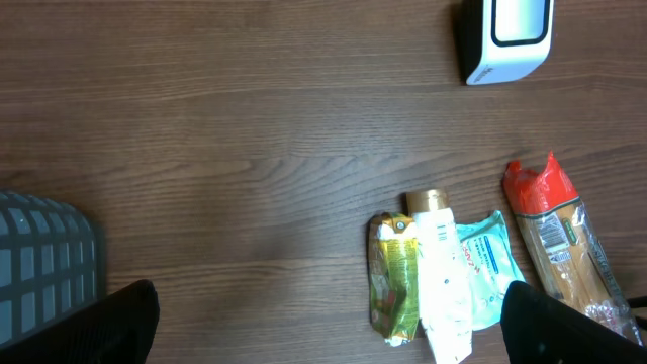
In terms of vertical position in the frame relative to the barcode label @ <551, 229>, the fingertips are further down.
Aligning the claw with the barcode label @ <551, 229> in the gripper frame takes 28 centimetres right and 15 centimetres down.
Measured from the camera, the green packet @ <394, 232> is 36 centimetres away.
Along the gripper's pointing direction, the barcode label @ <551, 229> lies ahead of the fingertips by 26 centimetres.
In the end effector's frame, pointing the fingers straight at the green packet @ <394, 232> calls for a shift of 8 centimetres right and 13 centimetres down.
